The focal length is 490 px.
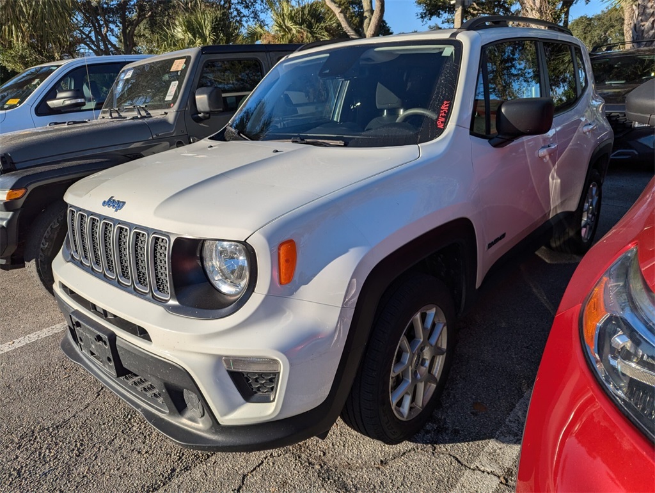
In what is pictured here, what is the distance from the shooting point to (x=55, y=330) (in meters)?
3.56

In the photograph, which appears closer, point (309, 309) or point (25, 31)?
point (309, 309)

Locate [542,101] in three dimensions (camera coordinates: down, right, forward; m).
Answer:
(-0.72, 1.08, 2.44)

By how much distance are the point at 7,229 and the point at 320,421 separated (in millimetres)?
2745

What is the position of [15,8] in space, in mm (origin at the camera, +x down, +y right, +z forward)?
(-6578, -8621, 13469)

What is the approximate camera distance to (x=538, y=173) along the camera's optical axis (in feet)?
10.3

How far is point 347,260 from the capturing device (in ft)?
5.72

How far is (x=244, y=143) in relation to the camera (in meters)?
2.85

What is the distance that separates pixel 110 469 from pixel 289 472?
822 millimetres

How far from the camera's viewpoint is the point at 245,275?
1710 millimetres

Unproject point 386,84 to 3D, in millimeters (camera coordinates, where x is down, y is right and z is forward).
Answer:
(-927, 338, 2779)

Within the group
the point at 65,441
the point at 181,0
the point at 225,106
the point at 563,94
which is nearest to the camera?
the point at 65,441

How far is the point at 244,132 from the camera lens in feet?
10.4

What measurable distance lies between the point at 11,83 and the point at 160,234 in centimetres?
681

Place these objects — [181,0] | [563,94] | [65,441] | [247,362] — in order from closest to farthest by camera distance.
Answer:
1. [247,362]
2. [65,441]
3. [563,94]
4. [181,0]

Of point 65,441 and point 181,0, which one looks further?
point 181,0

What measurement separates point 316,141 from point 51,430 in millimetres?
2035

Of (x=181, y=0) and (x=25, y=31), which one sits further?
(x=181, y=0)

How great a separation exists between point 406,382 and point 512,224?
1270 mm

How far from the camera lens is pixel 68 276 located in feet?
7.64

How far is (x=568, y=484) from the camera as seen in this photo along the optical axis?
1066mm

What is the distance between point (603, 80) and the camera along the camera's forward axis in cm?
798

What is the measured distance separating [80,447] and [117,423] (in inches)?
7.8
